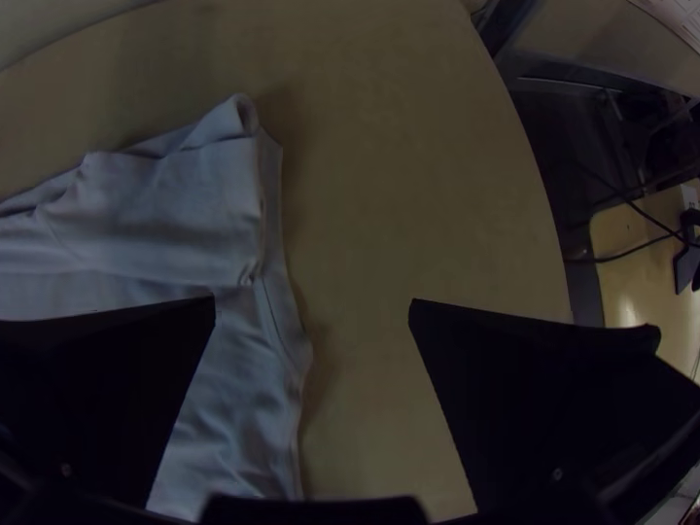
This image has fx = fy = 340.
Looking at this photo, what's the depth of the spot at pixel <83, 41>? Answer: Approximately 239 millimeters.
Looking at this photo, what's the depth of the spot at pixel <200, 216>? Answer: Approximately 229 millimeters.
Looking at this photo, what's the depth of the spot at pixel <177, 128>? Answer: Approximately 251 millimeters.
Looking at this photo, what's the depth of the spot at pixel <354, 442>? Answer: Approximately 249 millimeters.
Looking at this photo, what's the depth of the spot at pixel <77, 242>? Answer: Approximately 207 millimeters.
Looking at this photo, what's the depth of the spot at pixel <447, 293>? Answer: Approximately 272 millimeters.
